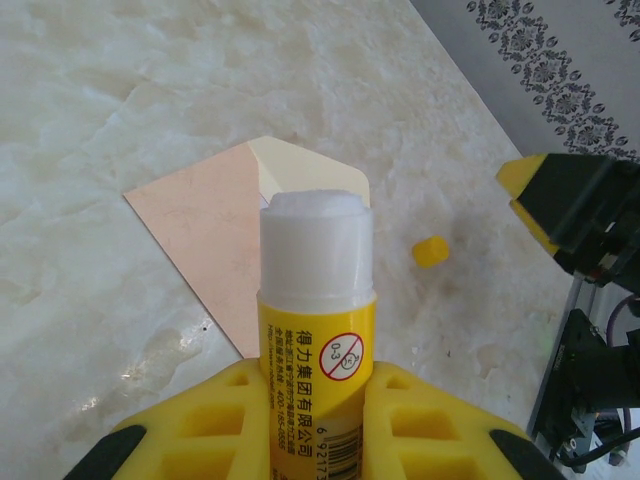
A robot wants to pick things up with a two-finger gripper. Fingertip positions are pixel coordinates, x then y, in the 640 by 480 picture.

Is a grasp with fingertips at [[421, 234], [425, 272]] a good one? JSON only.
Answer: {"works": true}

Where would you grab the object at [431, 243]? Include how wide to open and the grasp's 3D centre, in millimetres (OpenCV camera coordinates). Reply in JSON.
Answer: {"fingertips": [[415, 232], [436, 275]], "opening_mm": 47, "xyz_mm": [111, 10, 387]}

